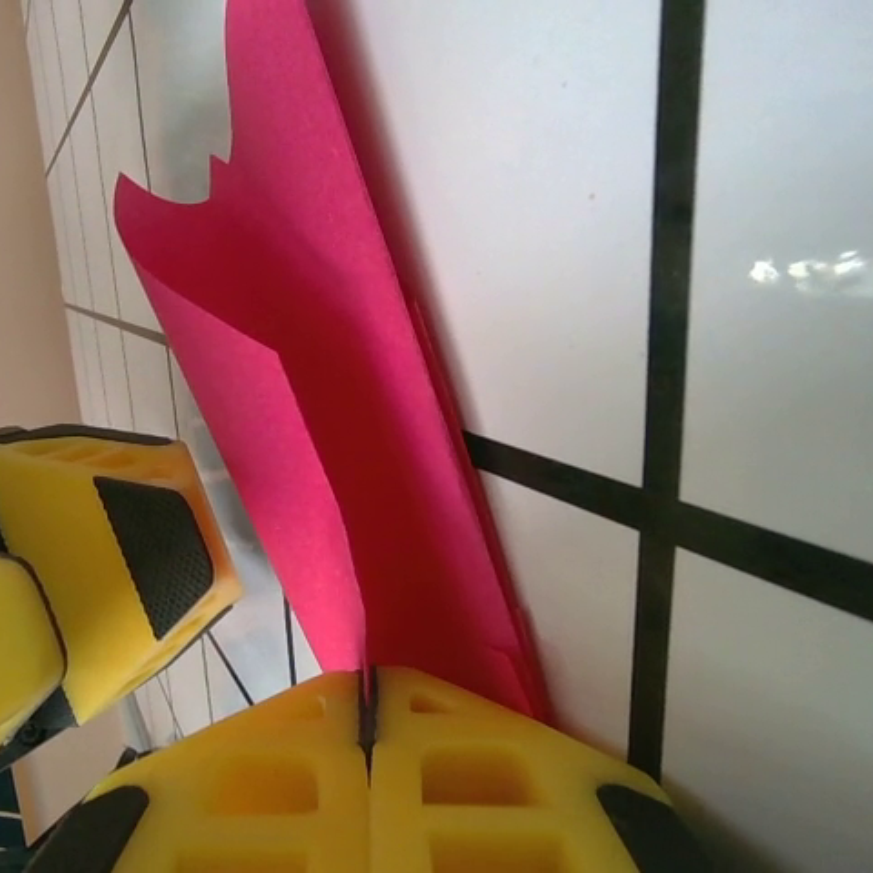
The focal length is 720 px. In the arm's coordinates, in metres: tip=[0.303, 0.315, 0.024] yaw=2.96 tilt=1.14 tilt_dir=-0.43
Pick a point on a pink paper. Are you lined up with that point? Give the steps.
Pink paper: pixel (271, 286)
Spot straight below the gripper: (454, 684)
Offset right in the picture ≈ -0.036 m
Offset up in the picture ≈ 0.052 m
Picture right, in the arm's axes = (cos(yaw), sin(yaw)) = (cos(2.96), sin(2.96)) = (-0.984, 0.181)
Picture up, in the arm's axes = (-sin(yaw), cos(yaw)) = (-0.181, -0.984)
Move = offset right × picture right + offset up × picture up = -0.036 × (-0.984, 0.181) + 0.052 × (-0.181, -0.984) = (0.026, -0.058) m
Target = tip + move = (0.303, 0.315) + (0.026, -0.058) = (0.329, 0.257) m
Distance to move = √(0.026² + (-0.058)²) = 0.064 m
Lined up (within 0.02 m)? 0.064 ≥ 0.02, so no
